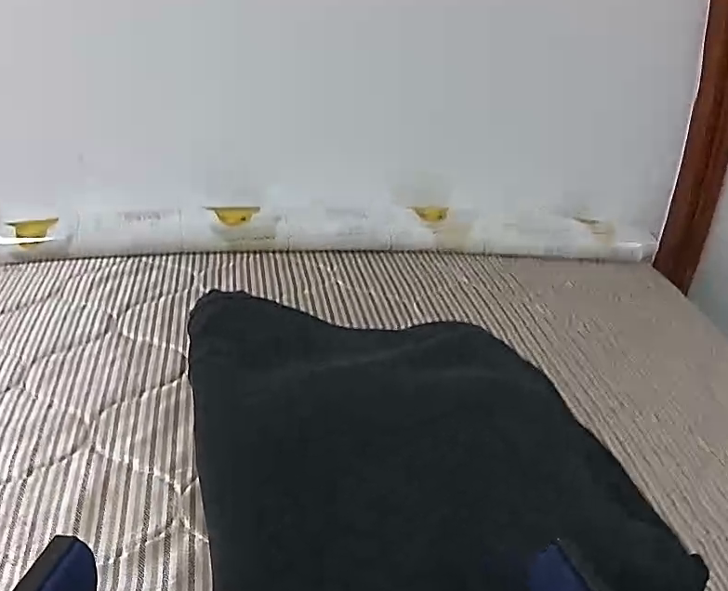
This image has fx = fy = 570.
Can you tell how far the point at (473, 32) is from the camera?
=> around 0.628 metres
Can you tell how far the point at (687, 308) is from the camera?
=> around 0.679 metres
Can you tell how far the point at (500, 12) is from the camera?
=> around 0.617 metres
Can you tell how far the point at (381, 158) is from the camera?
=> around 0.685 metres
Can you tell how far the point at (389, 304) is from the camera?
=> around 0.580 metres
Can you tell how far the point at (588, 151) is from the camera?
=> around 0.732 metres
